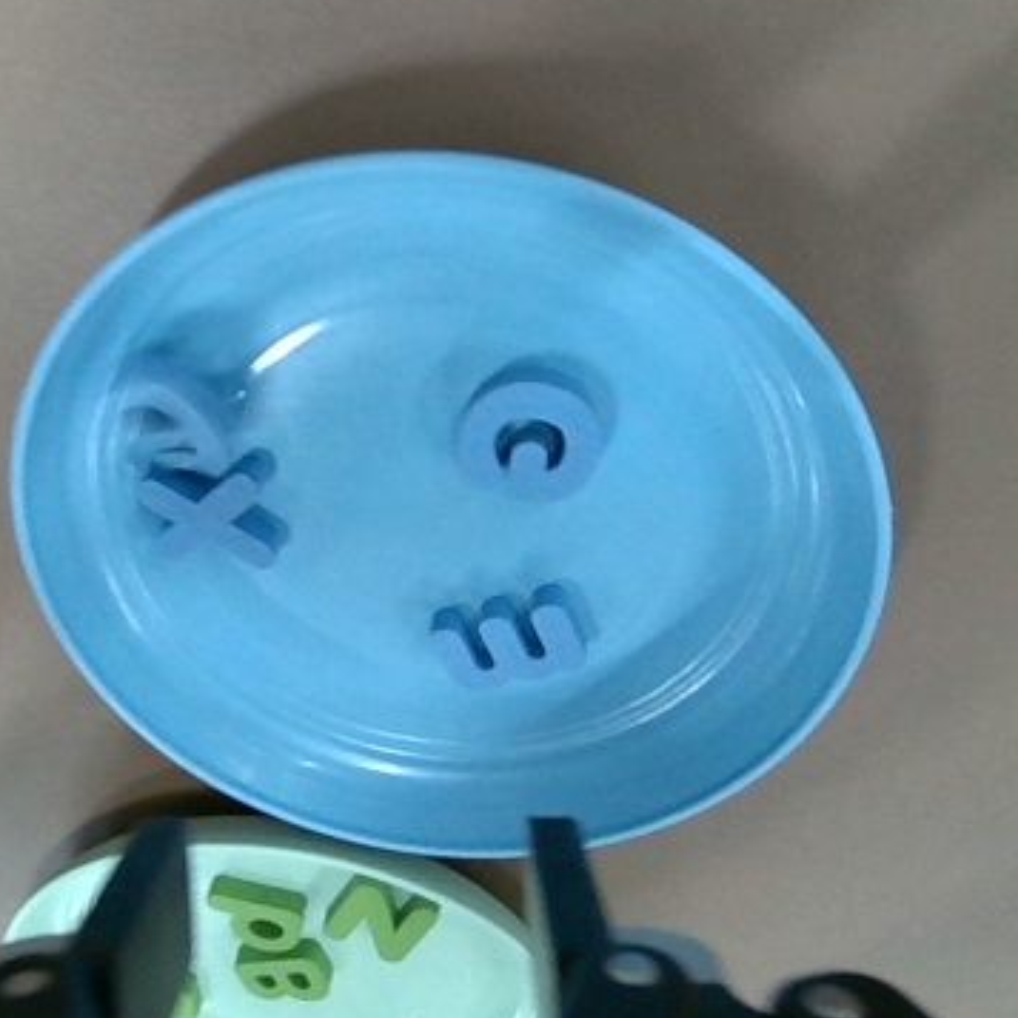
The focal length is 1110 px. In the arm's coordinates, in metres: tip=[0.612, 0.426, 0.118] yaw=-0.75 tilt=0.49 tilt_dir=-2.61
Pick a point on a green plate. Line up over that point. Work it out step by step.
Green plate: at (357, 1008)
Going straight down, the gripper lands at: (451, 460)
Error right in the picture ≈ -0.032 m
Error up in the picture ≈ -0.237 m
Picture right, in the arm's axes = (cos(yaw), sin(yaw)) = (cos(-0.75), sin(-0.75)) = (0.732, -0.682)
Picture up, in the arm's axes = (-sin(yaw), cos(yaw)) = (0.682, 0.732)
Move = error right · picture right + error up · picture up = -0.032 · (0.732, -0.682) + (-0.237) · (0.682, 0.732) = (-0.185, -0.152) m
New position = tip + move = (0.612, 0.426) + (-0.185, -0.152) = (0.427, 0.274) m
Distance to move = √((-0.185)² + (-0.152)²) = 0.239 m
Lined up before the move (within 0.02 m)? 0.239 ≥ 0.02, so no
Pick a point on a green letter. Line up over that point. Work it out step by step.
Green letter: at (363, 902)
Going straight down, the gripper lands at: (451, 460)
Error right in the picture ≈ -0.025 m
Error up in the picture ≈ -0.161 m
Picture right, in the arm's axes = (cos(yaw), sin(yaw)) = (cos(-0.75), sin(-0.75)) = (0.732, -0.682)
Picture up, in the arm's axes = (-sin(yaw), cos(yaw)) = (0.682, 0.732)
Move = error right · picture right + error up · picture up = -0.025 · (0.732, -0.682) + (-0.161) · (0.682, 0.732) = (-0.128, -0.101) m
New position = tip + move = (0.612, 0.426) + (-0.128, -0.101) = (0.484, 0.325) m
Distance to move = √((-0.128)² + (-0.101)²) = 0.163 m
Lined up before the move (within 0.02 m)? 0.163 ≥ 0.02, so no
